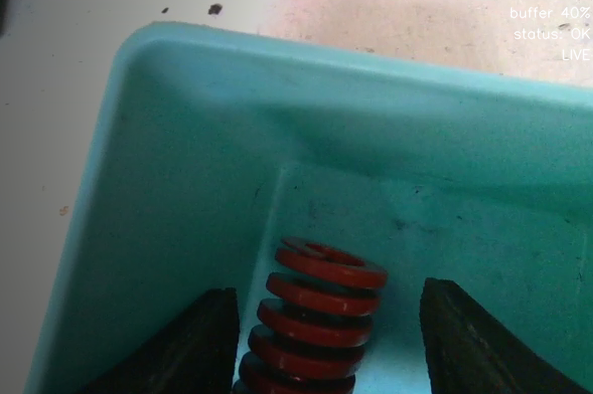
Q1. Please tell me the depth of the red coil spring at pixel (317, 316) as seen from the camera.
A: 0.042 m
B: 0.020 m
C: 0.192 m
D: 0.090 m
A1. D

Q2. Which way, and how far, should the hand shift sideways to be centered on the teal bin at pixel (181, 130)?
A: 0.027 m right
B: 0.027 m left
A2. B

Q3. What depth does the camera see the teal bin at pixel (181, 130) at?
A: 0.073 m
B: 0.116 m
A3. A

